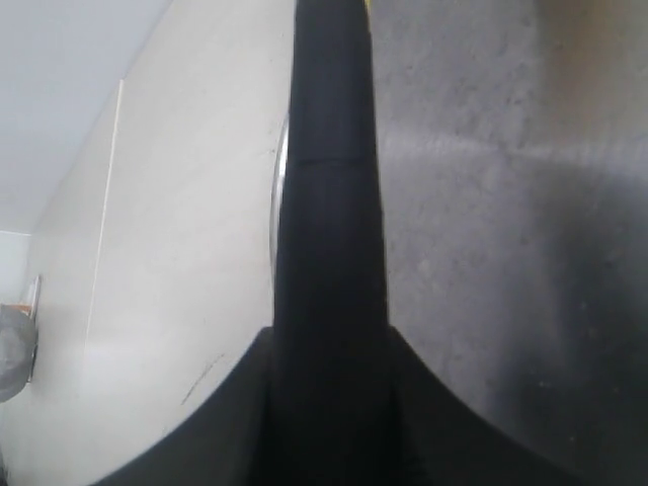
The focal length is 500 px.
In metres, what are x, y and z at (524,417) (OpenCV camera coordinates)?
(0.046, 0.044, 0.114)

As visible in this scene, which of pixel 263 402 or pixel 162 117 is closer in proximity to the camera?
pixel 263 402

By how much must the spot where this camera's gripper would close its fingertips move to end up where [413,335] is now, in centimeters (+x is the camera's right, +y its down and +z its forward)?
(2.5, -0.1, 2.5)

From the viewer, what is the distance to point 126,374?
1.369 ft

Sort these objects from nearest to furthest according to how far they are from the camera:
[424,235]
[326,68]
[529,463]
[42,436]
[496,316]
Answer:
1. [529,463]
2. [326,68]
3. [496,316]
4. [424,235]
5. [42,436]

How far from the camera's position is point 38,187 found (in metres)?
1.138

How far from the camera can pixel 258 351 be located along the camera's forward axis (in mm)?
97

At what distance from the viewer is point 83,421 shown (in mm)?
522

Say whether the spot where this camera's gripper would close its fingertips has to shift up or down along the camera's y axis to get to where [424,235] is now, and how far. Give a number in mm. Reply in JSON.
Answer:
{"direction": "up", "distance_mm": 30}

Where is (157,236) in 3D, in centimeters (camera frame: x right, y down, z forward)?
(-13.3, 1.0, 40.6)

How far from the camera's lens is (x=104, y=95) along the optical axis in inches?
28.42

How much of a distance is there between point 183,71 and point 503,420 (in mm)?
385

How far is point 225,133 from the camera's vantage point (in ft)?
1.036

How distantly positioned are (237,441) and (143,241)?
402mm

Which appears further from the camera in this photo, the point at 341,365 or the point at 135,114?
the point at 135,114

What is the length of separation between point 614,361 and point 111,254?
1.729ft

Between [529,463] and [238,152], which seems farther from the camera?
[238,152]

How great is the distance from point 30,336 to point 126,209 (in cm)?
59.2

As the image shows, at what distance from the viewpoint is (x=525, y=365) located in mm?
116

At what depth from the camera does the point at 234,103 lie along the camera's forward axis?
311 millimetres

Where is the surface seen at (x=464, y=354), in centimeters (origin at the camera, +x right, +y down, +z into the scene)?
(3.7, 3.4, 13.0)

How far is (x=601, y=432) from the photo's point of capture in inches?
3.93

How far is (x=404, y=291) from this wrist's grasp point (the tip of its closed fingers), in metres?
0.042

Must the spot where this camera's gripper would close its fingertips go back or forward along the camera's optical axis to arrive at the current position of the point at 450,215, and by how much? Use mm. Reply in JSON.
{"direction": "forward", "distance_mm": 22}

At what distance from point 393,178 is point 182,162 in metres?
0.258

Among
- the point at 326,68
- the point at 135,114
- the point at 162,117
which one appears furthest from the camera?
the point at 135,114
